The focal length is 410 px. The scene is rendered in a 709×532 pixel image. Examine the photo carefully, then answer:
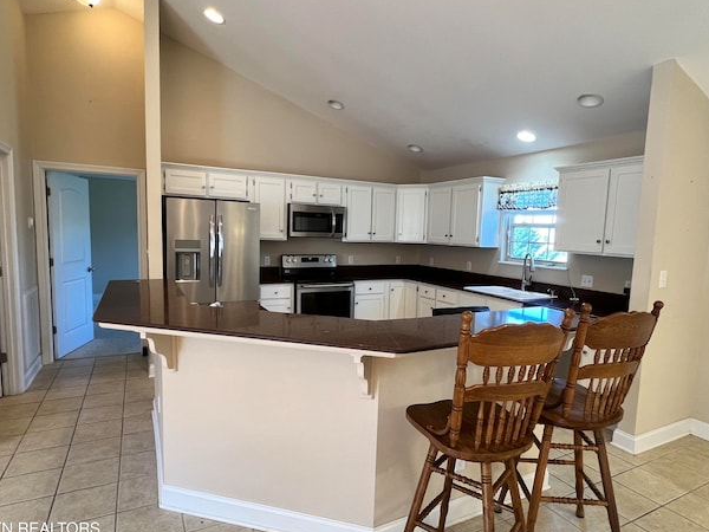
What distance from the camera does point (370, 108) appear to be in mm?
4597

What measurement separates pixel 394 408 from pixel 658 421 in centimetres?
244

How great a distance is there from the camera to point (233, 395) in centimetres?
199

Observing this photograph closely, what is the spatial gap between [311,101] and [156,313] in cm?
382

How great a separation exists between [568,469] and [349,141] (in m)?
4.46

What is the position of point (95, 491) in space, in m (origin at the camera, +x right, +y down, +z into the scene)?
(-1.45, 1.26, 2.31)

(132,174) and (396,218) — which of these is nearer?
(132,174)

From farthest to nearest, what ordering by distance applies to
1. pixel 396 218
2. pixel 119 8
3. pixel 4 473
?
pixel 396 218 → pixel 119 8 → pixel 4 473

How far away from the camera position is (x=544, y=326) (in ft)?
4.56

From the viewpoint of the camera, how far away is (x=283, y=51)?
3999 millimetres

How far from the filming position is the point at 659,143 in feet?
8.86

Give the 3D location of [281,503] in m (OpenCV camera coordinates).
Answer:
(-0.35, 1.15, 2.00)

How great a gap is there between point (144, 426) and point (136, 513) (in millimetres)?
1073

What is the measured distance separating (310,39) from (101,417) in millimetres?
3537

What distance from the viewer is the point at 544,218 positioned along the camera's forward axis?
4403 mm

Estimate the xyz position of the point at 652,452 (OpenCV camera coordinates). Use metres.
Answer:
(2.13, 1.33, 2.91)

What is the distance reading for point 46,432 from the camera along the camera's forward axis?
295 centimetres

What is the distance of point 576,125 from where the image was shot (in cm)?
367

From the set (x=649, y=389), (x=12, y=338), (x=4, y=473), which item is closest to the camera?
(x=4, y=473)

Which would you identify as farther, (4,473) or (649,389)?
(649,389)

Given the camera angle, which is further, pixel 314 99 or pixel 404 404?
pixel 314 99

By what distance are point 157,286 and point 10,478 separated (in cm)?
135

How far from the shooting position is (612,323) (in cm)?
166
